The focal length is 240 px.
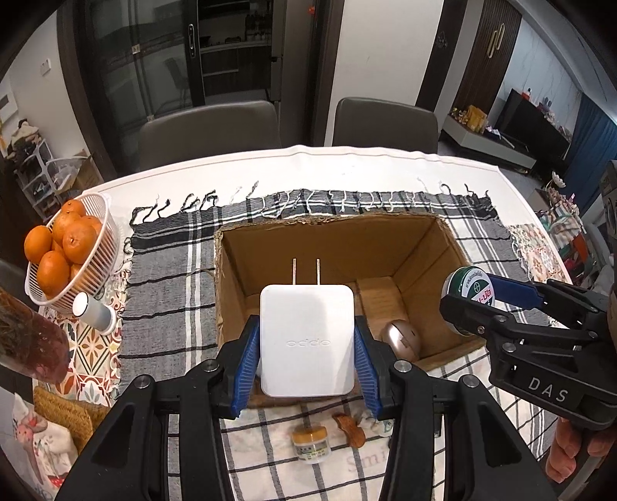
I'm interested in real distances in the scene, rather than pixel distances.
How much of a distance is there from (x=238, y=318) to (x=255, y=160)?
39.9 cm

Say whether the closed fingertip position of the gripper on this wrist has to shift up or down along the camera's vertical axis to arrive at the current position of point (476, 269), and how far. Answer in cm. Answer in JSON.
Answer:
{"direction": "up", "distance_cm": 3.0}

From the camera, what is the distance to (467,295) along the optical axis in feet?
0.414

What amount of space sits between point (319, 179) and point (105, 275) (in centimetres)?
45.6

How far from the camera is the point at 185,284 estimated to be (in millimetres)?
324

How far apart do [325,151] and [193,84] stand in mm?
1069

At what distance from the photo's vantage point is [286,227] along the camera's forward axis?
8.20 inches

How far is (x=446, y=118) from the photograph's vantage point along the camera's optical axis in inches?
78.39

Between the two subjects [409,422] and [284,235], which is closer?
[409,422]

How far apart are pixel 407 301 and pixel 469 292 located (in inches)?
7.75

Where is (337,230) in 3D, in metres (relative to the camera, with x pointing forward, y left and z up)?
(0.226, -0.030, 0.030)

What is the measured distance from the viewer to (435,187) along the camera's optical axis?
50.3 centimetres

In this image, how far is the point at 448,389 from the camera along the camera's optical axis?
0.214 feet

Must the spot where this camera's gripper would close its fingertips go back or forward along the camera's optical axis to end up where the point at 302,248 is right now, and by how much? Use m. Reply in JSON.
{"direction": "forward", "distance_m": 0.111}

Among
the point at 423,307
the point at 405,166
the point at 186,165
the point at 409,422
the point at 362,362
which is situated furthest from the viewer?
the point at 405,166

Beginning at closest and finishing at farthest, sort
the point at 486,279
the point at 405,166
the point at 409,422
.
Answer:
the point at 409,422 → the point at 486,279 → the point at 405,166

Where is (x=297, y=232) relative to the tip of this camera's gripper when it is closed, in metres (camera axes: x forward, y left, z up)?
(0.088, 0.007, 0.062)

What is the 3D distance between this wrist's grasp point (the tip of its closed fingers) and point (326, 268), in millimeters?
162

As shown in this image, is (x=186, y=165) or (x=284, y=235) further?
(x=186, y=165)

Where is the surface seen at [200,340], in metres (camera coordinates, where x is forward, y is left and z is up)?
(0.283, 0.141, -0.105)

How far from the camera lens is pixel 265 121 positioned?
0.484 m

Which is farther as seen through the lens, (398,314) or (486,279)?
(398,314)

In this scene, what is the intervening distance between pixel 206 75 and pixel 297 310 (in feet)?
10.854

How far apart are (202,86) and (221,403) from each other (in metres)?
1.475

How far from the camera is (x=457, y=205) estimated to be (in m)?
0.478

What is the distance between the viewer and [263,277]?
27.9 cm

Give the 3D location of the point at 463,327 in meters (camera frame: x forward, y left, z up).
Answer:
(0.111, -0.091, -0.038)
